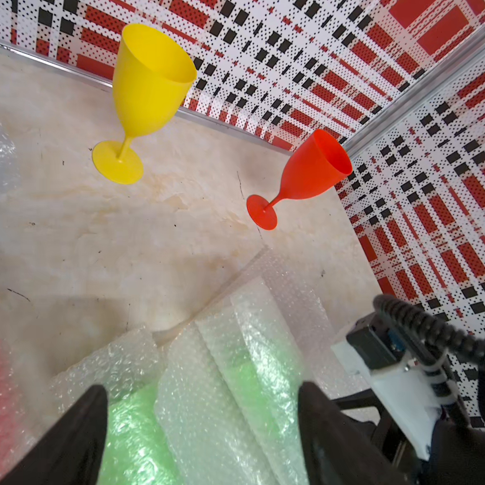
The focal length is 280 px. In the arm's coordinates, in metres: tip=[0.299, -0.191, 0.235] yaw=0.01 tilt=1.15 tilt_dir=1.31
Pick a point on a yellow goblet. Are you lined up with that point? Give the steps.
Yellow goblet: at (151, 87)
Going straight down, the gripper lands at: (74, 428)
Offset right in the image ~ -0.019 m (measured in the arm's xy plane; from this camera angle, the point appears right of the landing spot)
Offset up in the image ~ 0.272 m
Image right, in the arm's axes = (cos(yaw), sin(yaw)) = (cos(0.01), sin(0.01)) = (1.000, 0.010)
Image up, in the arm's axes = (-sin(yaw), cos(yaw)) = (-0.010, 1.000)
Move = offset right * image right + offset up * image up = -0.019 * (1.000, 0.010) + 0.272 * (-0.010, 1.000) = (-0.022, 0.272) m
Goal = tip + move = (0.299, -0.191) + (-0.022, 0.272) = (0.277, 0.081) m
Length of the move = sqrt((-0.022)**2 + 0.272**2) = 0.273 m
Lined up (within 0.02 m)? 0.273 >= 0.02, so no
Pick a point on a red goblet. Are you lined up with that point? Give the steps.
Red goblet: at (318, 165)
Going straight down, the gripper lands at: (74, 428)
Offset right in the image ~ 0.238 m
Offset up in the image ~ 0.305 m
Image right, in the arm's axes = (cos(yaw), sin(yaw)) = (cos(0.01), sin(0.01)) = (1.000, 0.010)
Image up, in the arm's axes = (-sin(yaw), cos(yaw)) = (-0.010, 1.000)
Move = offset right * image right + offset up * image up = 0.238 * (1.000, 0.010) + 0.305 * (-0.010, 1.000) = (0.235, 0.307) m
Goal = tip + move = (0.299, -0.191) + (0.235, 0.307) = (0.534, 0.116) m
Length of the move = sqrt(0.235**2 + 0.307**2) = 0.387 m
Lined up (within 0.02 m)? 0.387 >= 0.02, so no
